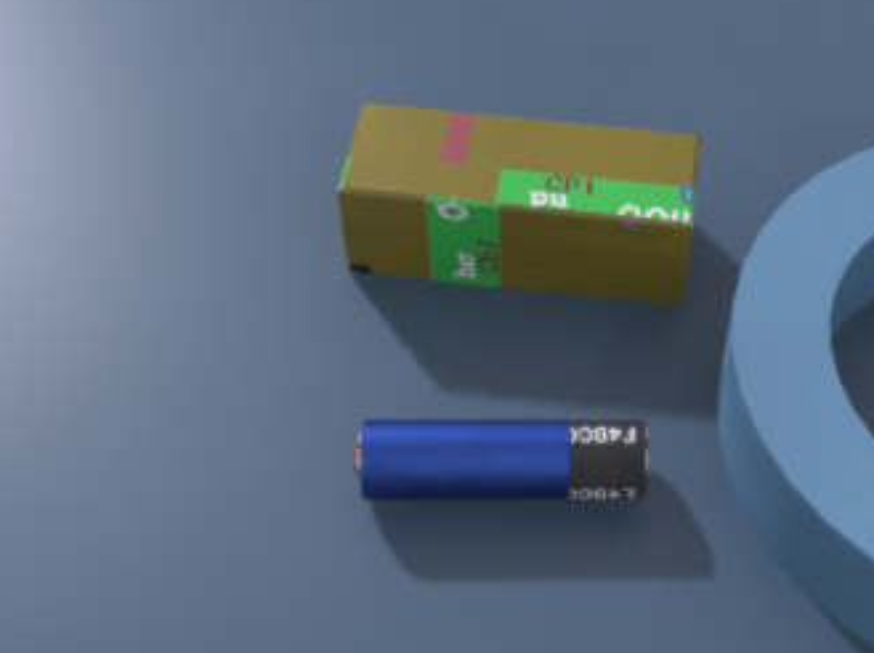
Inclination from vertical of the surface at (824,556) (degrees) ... 0 degrees
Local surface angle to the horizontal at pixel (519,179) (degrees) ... 0 degrees
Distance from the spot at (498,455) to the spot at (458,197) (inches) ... 2.1 in
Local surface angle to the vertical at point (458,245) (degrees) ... 0 degrees
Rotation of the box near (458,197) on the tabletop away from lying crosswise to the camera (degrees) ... 10 degrees
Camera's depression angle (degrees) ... 52 degrees
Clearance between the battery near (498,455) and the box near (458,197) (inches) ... 1.3 in
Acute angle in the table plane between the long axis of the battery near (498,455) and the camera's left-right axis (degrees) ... 2 degrees
